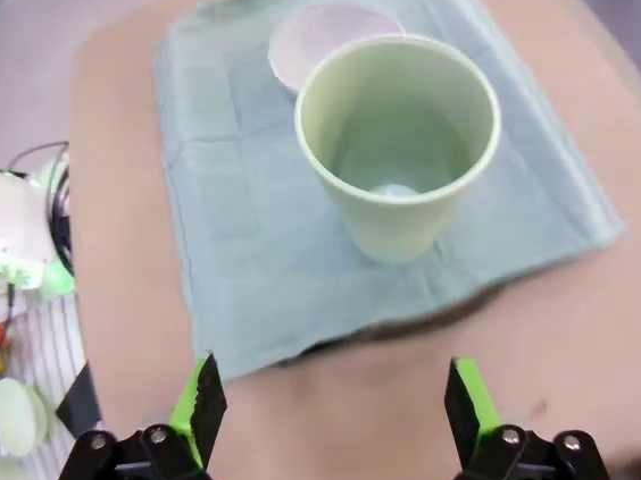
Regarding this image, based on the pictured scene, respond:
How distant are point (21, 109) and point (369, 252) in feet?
7.35

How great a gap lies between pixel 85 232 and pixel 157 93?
0.16 m

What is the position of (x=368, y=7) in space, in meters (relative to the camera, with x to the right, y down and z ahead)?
(0.044, -0.216, 0.339)

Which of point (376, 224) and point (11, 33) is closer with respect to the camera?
point (376, 224)

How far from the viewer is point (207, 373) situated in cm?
12.4

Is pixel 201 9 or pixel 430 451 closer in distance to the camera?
pixel 430 451

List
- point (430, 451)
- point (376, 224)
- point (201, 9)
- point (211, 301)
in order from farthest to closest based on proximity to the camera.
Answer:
point (201, 9) > point (211, 301) > point (430, 451) > point (376, 224)

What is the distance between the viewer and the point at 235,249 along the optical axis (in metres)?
0.31

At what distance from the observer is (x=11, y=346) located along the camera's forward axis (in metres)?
0.51

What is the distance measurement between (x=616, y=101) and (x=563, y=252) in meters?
0.18

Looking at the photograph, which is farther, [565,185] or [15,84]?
[15,84]

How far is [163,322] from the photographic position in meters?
0.33

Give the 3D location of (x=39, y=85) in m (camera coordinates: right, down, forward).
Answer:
(-1.476, -0.817, 1.702)

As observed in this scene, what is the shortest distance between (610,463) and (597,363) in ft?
0.28

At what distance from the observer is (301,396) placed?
29.3cm

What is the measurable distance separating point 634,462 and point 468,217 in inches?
9.85

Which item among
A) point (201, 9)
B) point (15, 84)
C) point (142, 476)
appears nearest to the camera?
point (142, 476)

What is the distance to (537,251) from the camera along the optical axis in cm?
27.3

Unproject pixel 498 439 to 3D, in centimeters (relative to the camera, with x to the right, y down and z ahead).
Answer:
(4.3, 4.9, 8.6)

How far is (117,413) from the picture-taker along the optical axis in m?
0.31

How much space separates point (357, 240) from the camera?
27.1 centimetres

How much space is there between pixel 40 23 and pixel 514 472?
2.98m

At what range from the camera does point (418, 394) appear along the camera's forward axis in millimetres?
278
